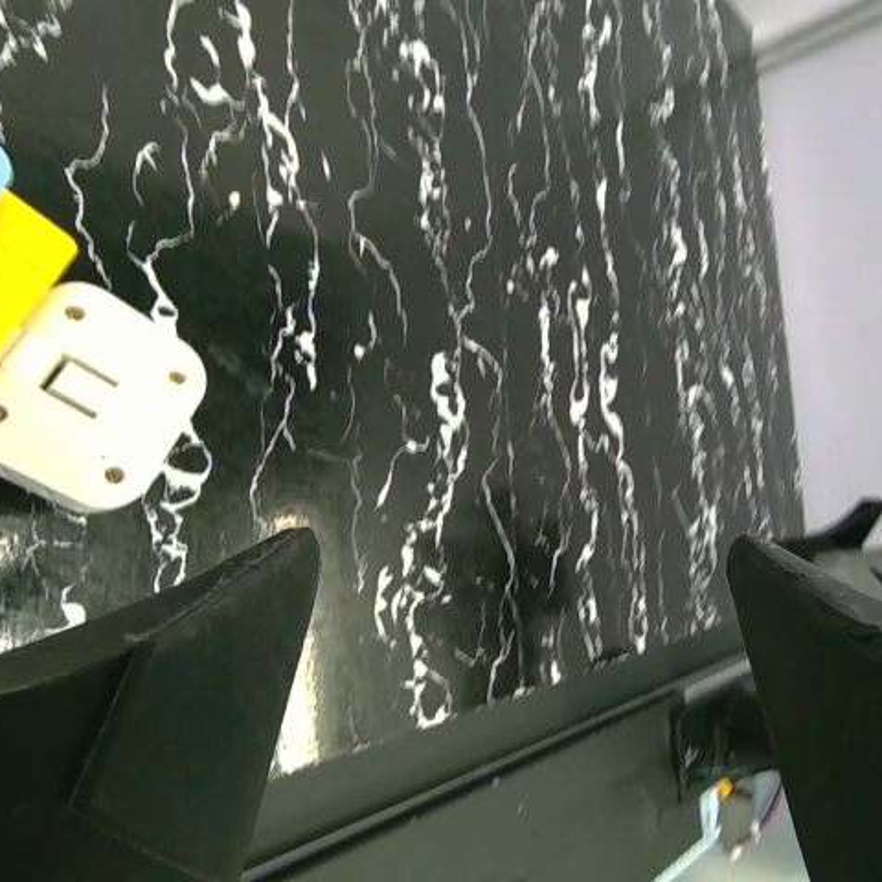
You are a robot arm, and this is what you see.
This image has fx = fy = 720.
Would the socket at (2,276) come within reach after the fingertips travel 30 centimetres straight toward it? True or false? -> True.
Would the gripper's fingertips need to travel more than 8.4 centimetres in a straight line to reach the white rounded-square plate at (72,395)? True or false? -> True.
